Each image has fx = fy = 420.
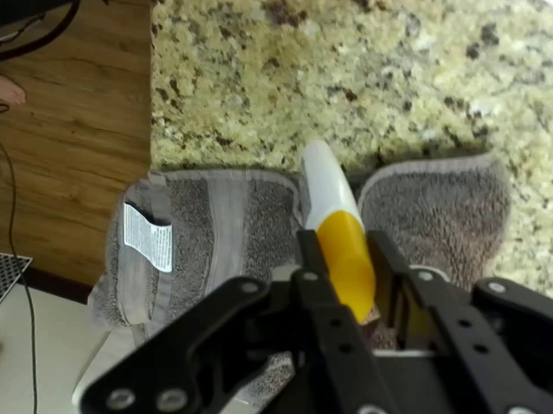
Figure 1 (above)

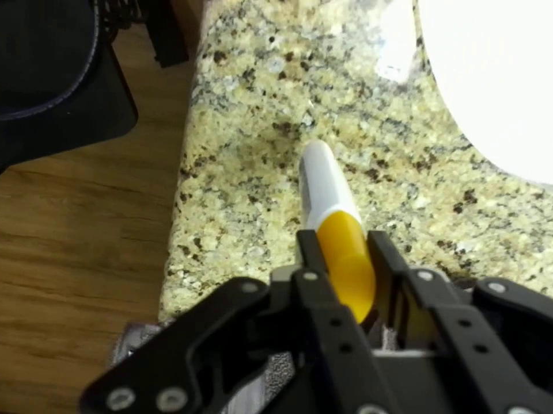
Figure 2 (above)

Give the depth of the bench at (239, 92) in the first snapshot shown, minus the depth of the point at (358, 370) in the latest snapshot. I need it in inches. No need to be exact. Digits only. 9
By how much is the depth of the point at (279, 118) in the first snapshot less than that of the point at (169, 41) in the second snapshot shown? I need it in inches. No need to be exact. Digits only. 30
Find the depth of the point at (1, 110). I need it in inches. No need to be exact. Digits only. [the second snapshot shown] 16
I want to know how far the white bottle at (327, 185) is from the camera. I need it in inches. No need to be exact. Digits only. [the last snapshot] 8
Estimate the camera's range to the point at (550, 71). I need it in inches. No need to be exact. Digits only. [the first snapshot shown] 10
